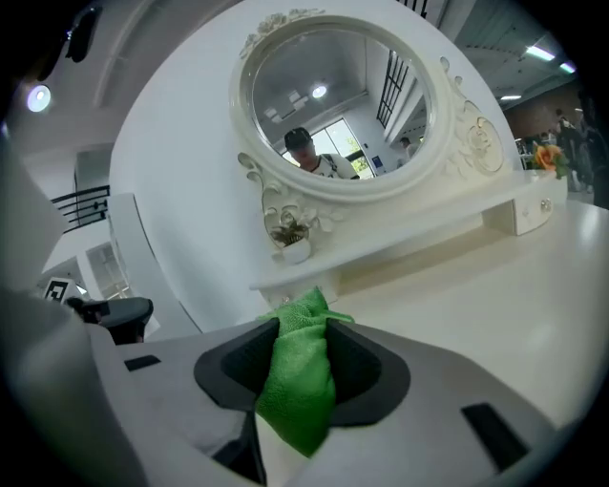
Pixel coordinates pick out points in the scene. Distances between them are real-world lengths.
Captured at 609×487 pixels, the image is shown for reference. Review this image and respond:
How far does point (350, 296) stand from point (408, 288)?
4.22 inches

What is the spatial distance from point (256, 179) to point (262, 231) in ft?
0.532

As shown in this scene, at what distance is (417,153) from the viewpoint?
23.1 centimetres

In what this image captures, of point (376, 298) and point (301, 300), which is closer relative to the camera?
point (301, 300)

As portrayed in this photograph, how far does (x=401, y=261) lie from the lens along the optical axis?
11.28 inches

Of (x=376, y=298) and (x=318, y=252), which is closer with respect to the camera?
(x=376, y=298)

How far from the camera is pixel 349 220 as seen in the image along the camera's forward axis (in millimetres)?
323

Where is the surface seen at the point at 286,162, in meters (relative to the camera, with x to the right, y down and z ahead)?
(-0.042, -0.192, 0.316)

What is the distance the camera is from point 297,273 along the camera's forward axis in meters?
0.262

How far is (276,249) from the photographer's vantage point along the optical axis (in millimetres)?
416

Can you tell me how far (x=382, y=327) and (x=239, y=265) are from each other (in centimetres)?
51.4

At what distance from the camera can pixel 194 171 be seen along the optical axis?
18.12 inches

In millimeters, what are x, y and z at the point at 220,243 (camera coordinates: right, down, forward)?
(-338, -3, 529)

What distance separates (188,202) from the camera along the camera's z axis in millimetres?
527

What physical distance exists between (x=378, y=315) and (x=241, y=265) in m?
0.487

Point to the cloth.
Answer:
(297, 381)

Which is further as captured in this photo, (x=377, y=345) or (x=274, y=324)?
(x=274, y=324)

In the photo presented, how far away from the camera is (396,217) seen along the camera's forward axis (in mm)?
286
